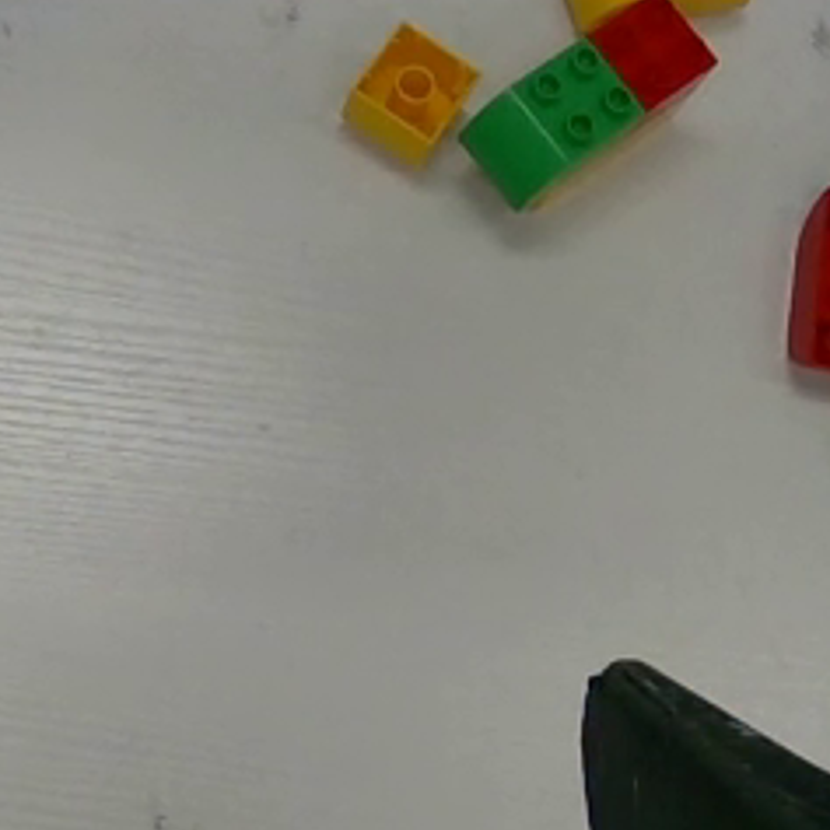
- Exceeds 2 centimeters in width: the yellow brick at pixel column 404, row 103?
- yes
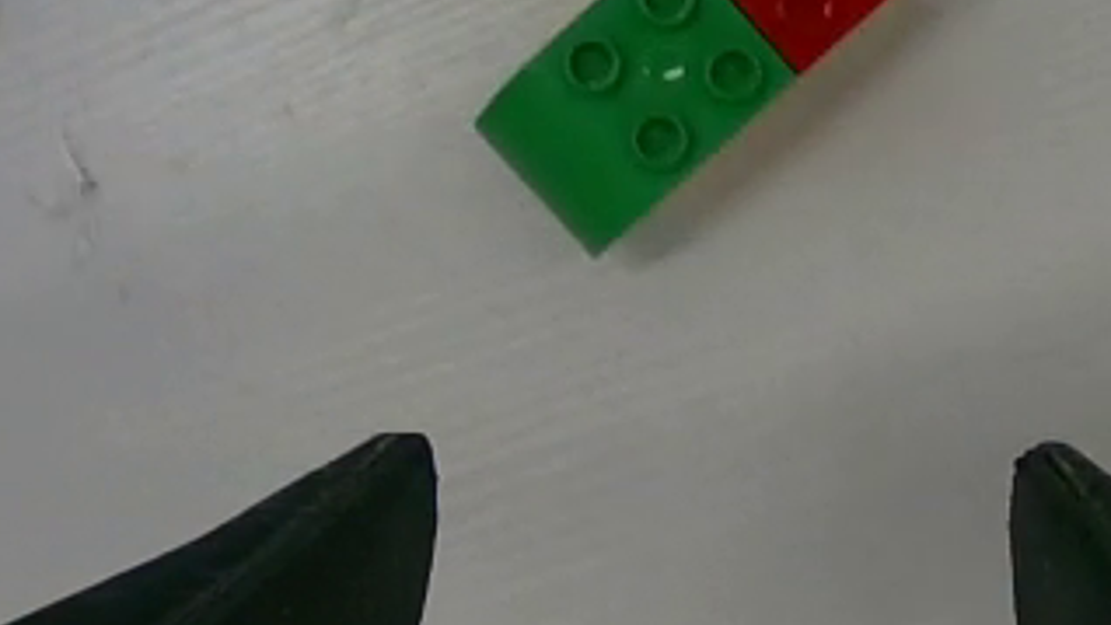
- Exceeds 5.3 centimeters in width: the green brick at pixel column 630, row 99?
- no
